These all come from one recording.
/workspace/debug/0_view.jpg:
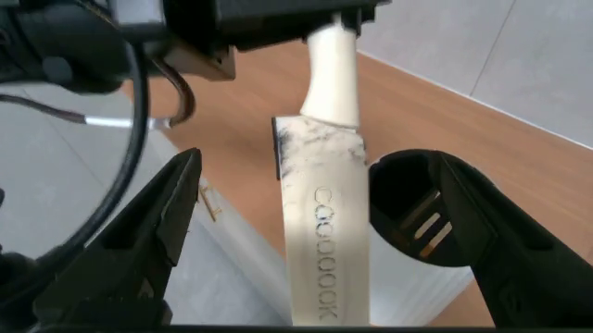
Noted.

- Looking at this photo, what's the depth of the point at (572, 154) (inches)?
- around 24 inches
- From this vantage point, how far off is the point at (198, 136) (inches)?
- around 29 inches
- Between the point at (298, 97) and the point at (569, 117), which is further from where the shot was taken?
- the point at (298, 97)
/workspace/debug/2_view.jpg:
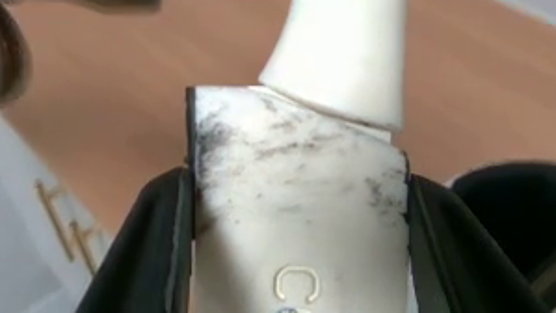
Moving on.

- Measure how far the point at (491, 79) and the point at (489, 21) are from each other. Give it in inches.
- around 5 inches
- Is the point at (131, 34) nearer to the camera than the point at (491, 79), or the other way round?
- the point at (491, 79)
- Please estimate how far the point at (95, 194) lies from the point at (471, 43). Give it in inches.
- around 19 inches
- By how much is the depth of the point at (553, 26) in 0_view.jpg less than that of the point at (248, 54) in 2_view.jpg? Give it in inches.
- 11 inches
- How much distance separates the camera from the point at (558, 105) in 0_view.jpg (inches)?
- around 23 inches
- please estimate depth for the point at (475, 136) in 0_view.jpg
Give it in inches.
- around 27 inches
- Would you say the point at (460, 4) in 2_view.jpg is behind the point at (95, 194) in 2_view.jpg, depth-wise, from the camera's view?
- yes
